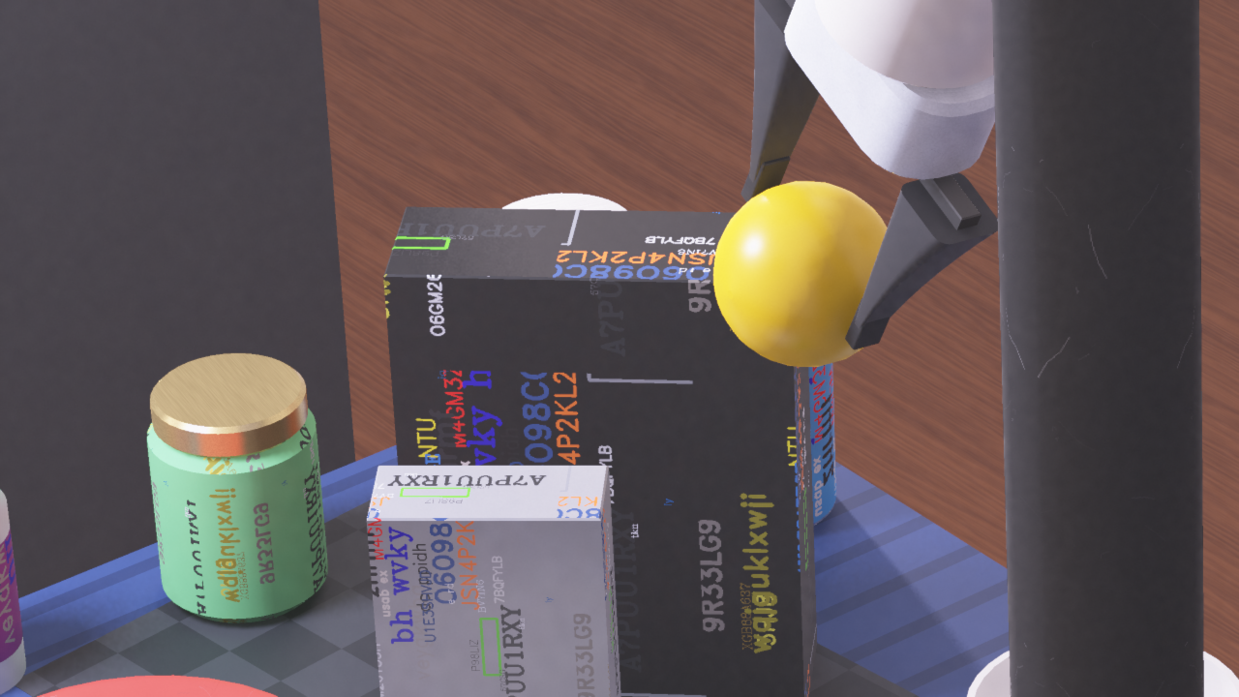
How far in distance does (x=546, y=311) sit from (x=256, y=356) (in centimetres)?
20.9

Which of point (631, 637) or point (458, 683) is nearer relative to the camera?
point (458, 683)

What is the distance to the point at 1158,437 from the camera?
1.535m

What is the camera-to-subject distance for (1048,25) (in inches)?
58.15

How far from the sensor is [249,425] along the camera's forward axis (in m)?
2.199

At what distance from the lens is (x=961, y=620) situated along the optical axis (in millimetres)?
2224

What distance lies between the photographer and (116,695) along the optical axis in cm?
217.4

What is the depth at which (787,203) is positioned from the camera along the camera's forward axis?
1876mm

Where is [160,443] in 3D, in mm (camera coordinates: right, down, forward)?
(-193, 40, 2220)

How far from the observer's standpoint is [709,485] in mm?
2112

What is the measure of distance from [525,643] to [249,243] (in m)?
0.703

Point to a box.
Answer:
(633,399)

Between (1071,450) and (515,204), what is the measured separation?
32.21 inches

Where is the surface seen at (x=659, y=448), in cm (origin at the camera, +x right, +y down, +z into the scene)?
(1.6, 4.0, 210.6)

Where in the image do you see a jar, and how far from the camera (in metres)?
(236, 488), 2.207 metres

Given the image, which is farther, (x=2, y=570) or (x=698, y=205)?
(x=698, y=205)

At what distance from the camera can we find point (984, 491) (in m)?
4.101

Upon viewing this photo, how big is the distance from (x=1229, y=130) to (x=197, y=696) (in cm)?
255.4

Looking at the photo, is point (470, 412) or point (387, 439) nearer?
point (470, 412)
